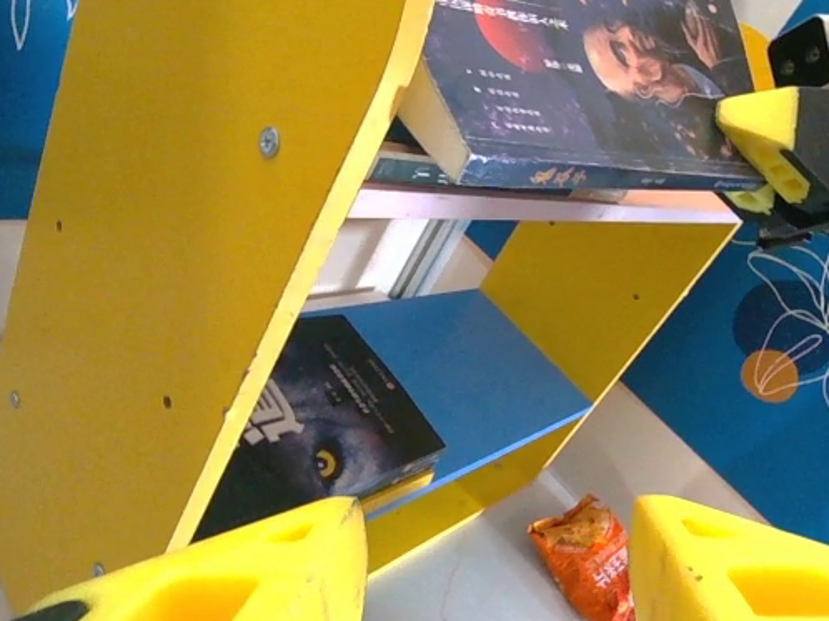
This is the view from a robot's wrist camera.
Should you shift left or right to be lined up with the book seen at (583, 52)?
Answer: Right
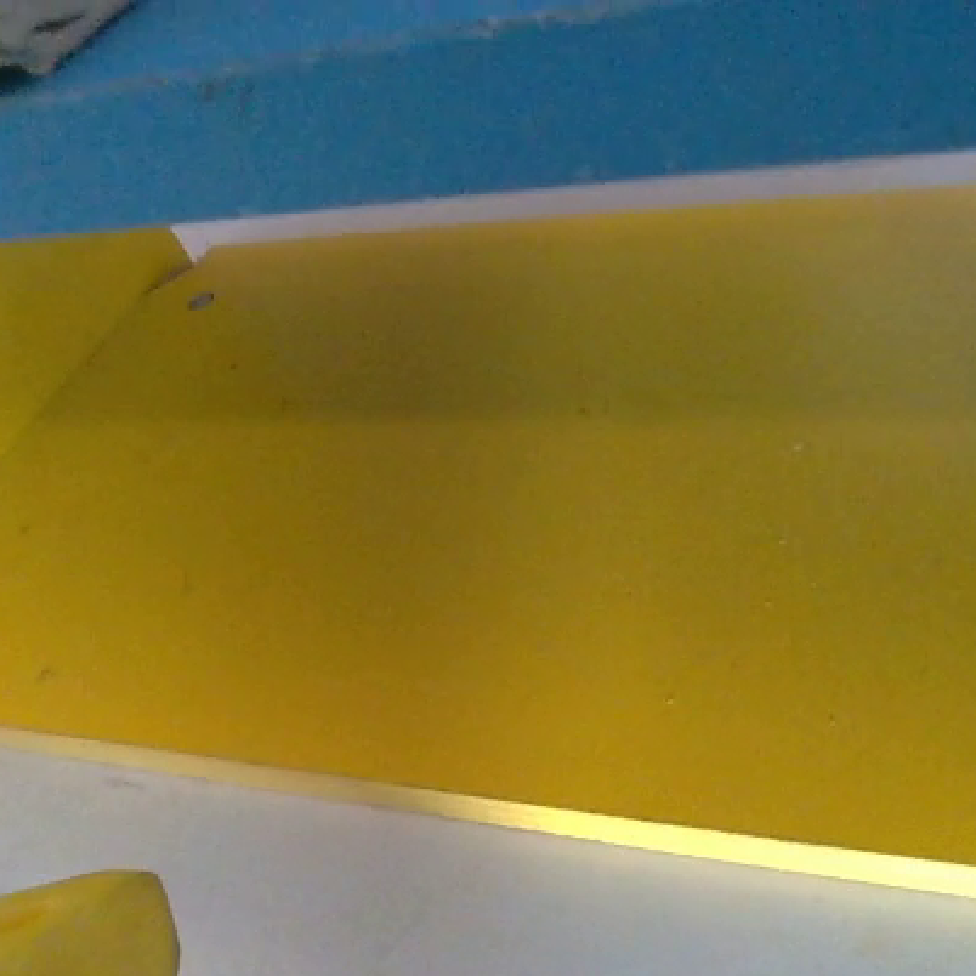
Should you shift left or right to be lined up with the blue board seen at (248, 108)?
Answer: Left
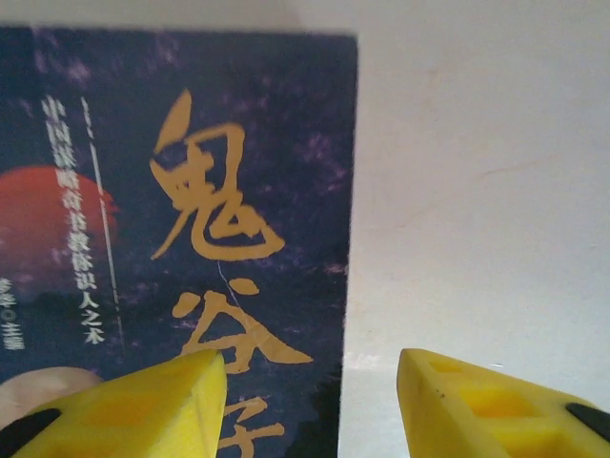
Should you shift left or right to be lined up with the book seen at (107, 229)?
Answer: Left
